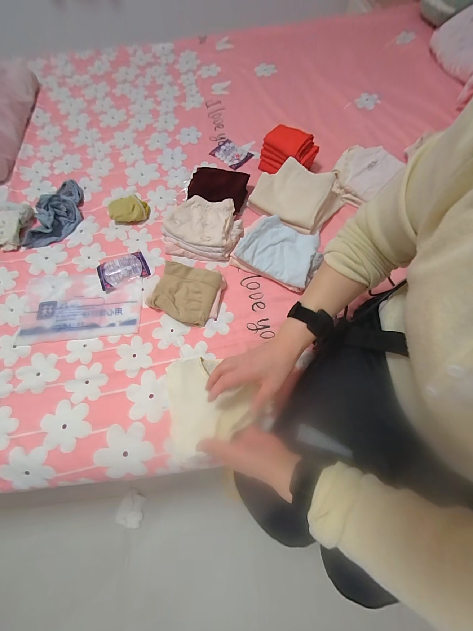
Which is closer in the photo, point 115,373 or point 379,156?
point 115,373

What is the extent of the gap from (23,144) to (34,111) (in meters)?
0.161

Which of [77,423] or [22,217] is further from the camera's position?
[22,217]

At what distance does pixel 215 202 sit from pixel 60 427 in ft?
1.901

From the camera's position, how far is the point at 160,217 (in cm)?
62.3

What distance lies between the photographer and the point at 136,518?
0.792 metres

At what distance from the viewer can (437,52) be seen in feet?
2.392

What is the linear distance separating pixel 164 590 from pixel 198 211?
1136 mm

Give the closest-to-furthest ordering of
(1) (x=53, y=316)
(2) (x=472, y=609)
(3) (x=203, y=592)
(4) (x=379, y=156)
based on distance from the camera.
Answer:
(2) (x=472, y=609)
(1) (x=53, y=316)
(4) (x=379, y=156)
(3) (x=203, y=592)

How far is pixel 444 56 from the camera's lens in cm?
71.9

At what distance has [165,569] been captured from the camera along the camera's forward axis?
76.9 centimetres

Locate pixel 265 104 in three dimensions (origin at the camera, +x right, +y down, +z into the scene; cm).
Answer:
(9.3, -68.5, 77.2)

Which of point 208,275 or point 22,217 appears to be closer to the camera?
point 208,275

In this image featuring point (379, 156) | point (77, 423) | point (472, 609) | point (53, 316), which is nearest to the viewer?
point (472, 609)

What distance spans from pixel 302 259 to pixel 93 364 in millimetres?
490

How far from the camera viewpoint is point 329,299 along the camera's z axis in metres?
0.343

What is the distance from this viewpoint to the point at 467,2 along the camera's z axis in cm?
72.1

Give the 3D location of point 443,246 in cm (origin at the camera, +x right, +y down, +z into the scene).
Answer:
(17.0, -5.7, 19.6)

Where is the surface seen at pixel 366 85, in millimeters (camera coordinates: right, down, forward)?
(449, -797, 825)

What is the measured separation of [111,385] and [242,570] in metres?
0.813

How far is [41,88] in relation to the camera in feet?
2.542

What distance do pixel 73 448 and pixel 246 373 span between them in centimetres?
36.0

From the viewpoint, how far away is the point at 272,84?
79.4 cm
